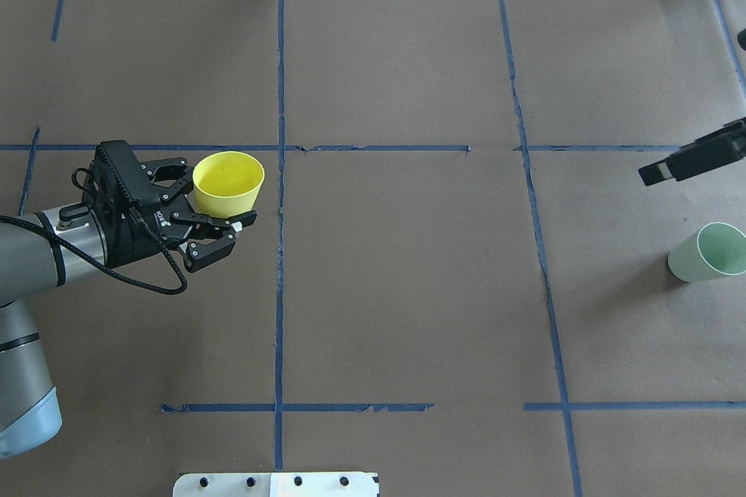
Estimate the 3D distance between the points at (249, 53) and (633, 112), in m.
0.664
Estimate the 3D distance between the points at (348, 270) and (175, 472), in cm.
36.2
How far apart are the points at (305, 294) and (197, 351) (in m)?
0.176
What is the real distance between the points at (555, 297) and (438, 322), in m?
0.181
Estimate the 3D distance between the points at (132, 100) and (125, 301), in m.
0.345
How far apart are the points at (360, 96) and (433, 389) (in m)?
0.481
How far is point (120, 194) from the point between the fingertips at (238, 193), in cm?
19.2
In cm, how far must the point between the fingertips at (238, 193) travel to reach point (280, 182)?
21.6
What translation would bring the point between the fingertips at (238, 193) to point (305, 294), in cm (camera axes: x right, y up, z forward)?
8.5, -14.5, 15.5
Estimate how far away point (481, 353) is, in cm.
78.7
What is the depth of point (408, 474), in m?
0.729
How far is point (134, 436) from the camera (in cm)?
73.9
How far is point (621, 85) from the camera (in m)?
0.942
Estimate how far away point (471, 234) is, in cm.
85.1
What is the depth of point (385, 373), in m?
0.774
